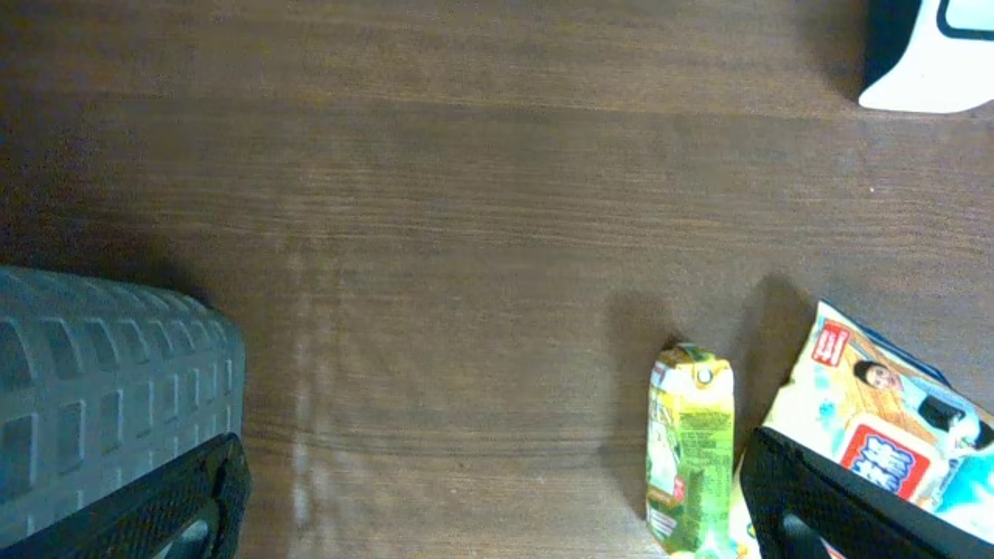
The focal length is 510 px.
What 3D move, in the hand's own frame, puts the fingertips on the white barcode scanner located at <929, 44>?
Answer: 11.2 inches to the right, 2.7 inches up and 11.7 inches forward
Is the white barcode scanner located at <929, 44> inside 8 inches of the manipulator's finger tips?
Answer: No
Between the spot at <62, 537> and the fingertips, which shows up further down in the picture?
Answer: The spot at <62, 537>
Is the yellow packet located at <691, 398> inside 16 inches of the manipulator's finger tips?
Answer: Yes
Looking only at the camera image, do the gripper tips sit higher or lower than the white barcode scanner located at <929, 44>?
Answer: Lower
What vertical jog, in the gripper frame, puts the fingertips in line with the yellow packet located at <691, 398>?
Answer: 5.7 inches down
